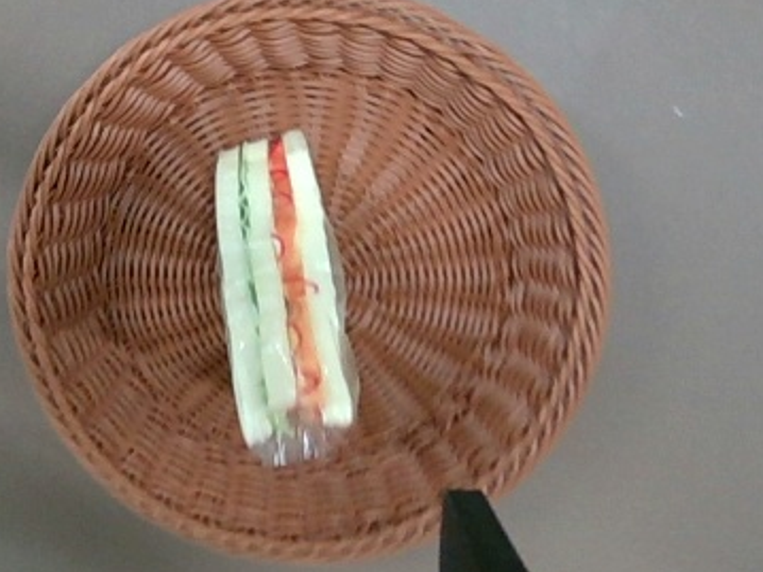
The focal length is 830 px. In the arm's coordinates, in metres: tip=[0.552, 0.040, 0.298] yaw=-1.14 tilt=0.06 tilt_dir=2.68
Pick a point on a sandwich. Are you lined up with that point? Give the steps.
Sandwich: pixel (287, 296)
Where the gripper would land: (258, 257)
Error right in the picture ≈ 0.013 m
Error up in the picture ≈ -0.014 m
Picture right, in the arm's axes = (cos(yaw), sin(yaw)) = (cos(-1.14), sin(-1.14)) = (0.418, -0.909)
Picture up, in the arm's axes = (-sin(yaw), cos(yaw)) = (0.909, 0.418)
Move = error right · picture right + error up · picture up = 0.013 · (0.418, -0.909) + (-0.014) · (0.909, 0.418) = (-0.007, -0.018) m
New position = tip + move = (0.552, 0.040) + (-0.007, -0.018) = (0.545, 0.022) m
Length of the move = √((-0.007)² + (-0.018)²) = 0.019 m
Lined up (within 0.02 m)? 0.019 < 0.02, so yes
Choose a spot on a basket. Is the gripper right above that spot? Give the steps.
Basket: pixel (517, 377)
Where the gripper would land: (258, 257)
Error right in the picture ≈ 0.132 m
Error up in the picture ≈ -0.076 m
Picture right, in the arm's axes = (cos(yaw), sin(yaw)) = (cos(-1.14), sin(-1.14)) = (0.418, -0.909)
Picture up, in the arm's axes = (-sin(yaw), cos(yaw)) = (0.909, 0.418)
Move = error right · picture right + error up · picture up = 0.132 · (0.418, -0.909) + (-0.076) · (0.909, 0.418) = (-0.014, -0.152) m
New position = tip + move = (0.552, 0.040) + (-0.014, -0.152) = (0.538, -0.112) m
Length of the move = √((-0.014)² + (-0.152)²) = 0.153 m
Lined up (within 0.02 m)? 0.153 ≥ 0.02, so no
